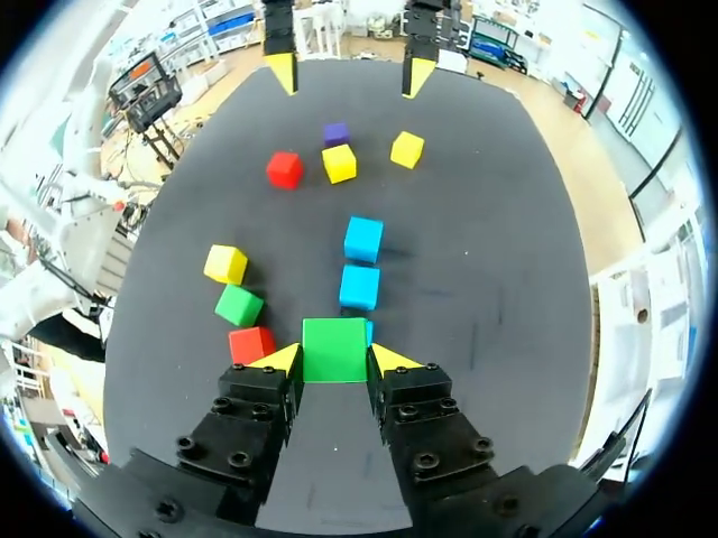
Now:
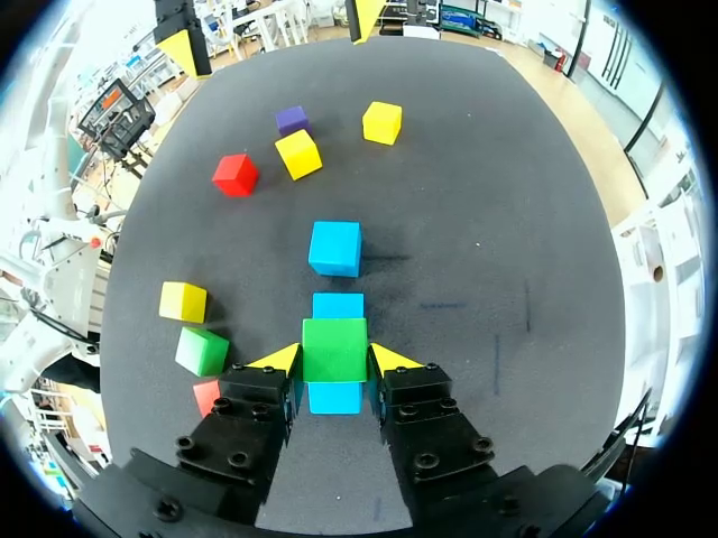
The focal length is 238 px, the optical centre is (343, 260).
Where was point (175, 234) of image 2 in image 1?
[220, 210]
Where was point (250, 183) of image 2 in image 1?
[297, 178]
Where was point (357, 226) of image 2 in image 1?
[381, 225]
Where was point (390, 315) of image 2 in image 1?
[396, 295]
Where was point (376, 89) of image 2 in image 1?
[405, 116]
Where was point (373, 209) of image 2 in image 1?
[392, 215]
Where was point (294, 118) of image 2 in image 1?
[339, 133]
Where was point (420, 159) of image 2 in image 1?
[433, 183]
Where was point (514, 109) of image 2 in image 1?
[520, 149]
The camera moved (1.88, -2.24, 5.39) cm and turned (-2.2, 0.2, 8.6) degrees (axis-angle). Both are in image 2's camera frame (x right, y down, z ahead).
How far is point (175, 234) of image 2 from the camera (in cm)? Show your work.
Match in image 1: (220, 210)
Lens distortion: too large to triangulate
Estimated depth ≈ 21.4 cm
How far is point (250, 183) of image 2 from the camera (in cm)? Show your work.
Match in image 1: (297, 178)
Lens distortion: too large to triangulate
Estimated depth ≈ 21.0 cm
